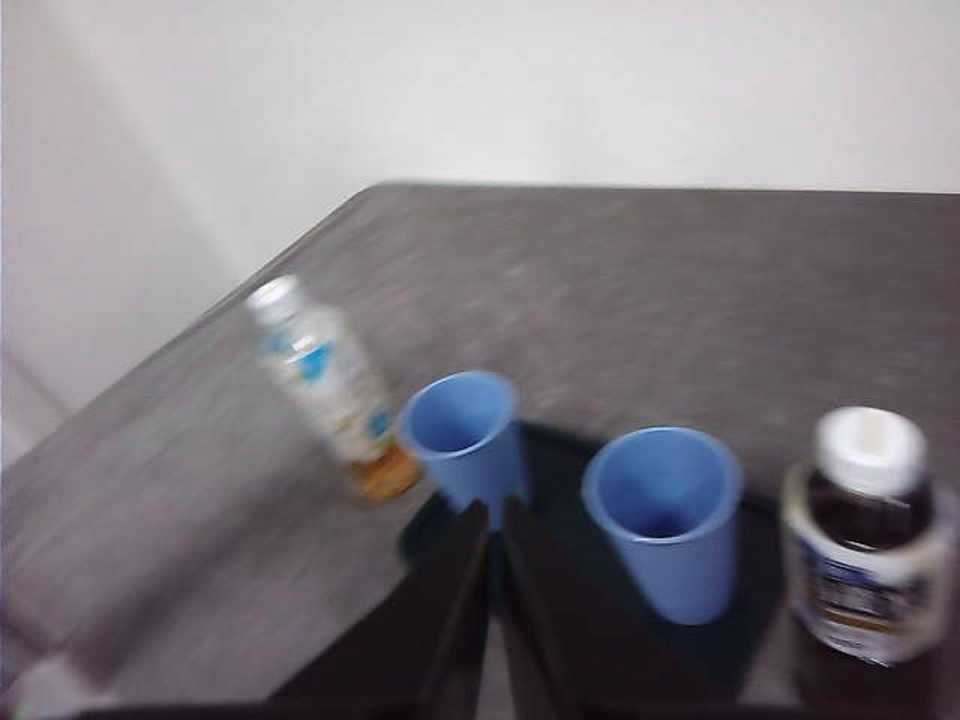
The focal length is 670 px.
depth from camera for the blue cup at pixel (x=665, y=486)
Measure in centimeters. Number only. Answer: 43.0
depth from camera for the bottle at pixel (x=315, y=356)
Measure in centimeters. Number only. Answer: 47.3
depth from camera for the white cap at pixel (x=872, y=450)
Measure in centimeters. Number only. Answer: 25.6
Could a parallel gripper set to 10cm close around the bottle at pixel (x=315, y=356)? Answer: Yes
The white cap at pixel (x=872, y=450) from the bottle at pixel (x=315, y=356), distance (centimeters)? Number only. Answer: 34.6
